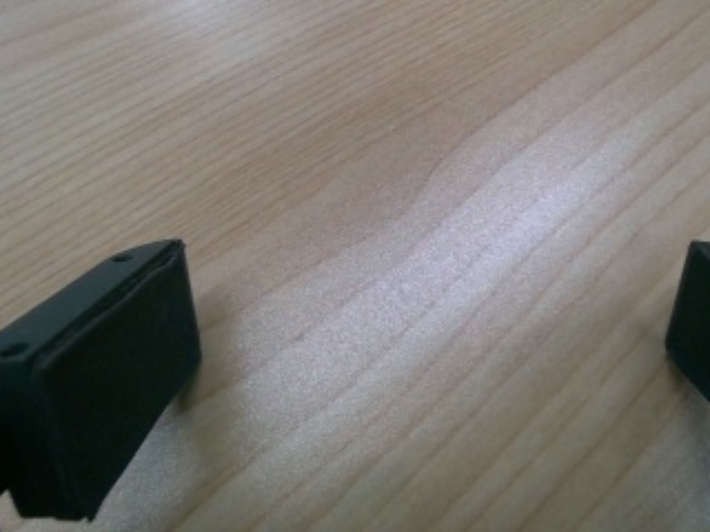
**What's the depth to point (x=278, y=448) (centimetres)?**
Roughly 9.0 centimetres

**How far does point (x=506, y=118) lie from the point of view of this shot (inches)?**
Roughly 4.5 inches

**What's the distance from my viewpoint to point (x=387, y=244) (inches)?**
Roughly 4.1 inches

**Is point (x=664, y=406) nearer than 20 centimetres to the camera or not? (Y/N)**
Y

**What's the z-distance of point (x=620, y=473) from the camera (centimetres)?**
Roughly 8.3 centimetres

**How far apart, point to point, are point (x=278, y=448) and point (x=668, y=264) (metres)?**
Roughly 0.089 metres

